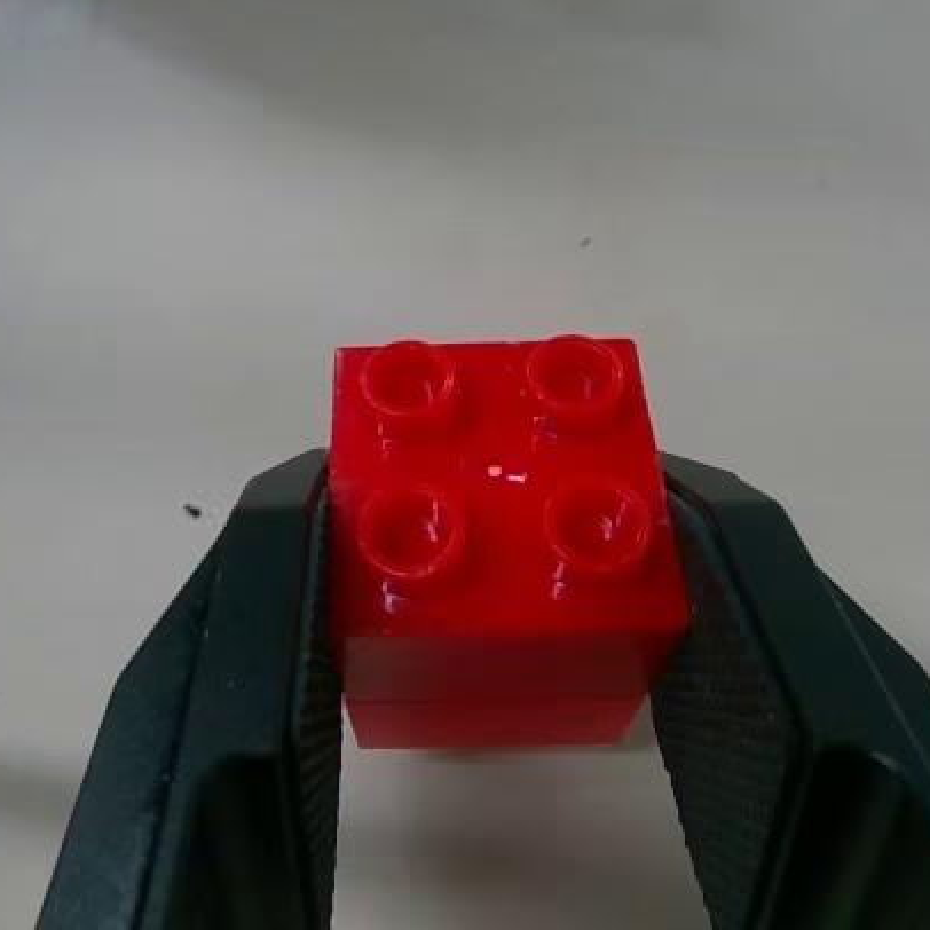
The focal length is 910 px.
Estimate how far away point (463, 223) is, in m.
0.16
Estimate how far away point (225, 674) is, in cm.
6.3
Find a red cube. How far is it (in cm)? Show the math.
Pixel: (509, 534)
Edge pixels: (337, 550), (673, 536)
Span in the image = √((673 − 337)² + (550 − 536)²) = 336 px
Physical span ≈ 2.9 cm
Depth = focal length × physical span / span in the image = 910 × 2.9 / 336 = 7.9 cm
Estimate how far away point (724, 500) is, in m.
0.08
